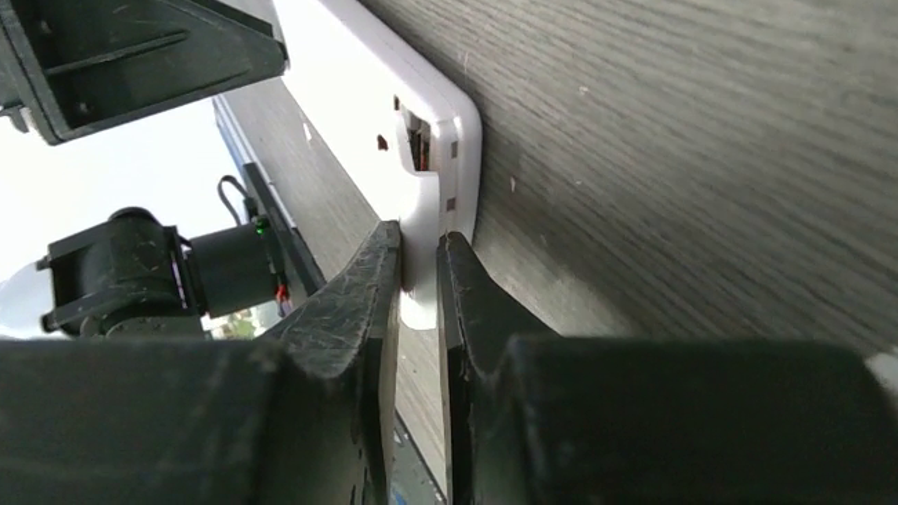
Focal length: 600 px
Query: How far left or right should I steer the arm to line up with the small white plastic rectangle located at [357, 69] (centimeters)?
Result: left by 1.9 centimeters
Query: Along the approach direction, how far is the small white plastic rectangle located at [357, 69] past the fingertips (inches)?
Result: about 2.0 inches
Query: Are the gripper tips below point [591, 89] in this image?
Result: yes
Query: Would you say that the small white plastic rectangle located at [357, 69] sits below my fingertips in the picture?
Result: no
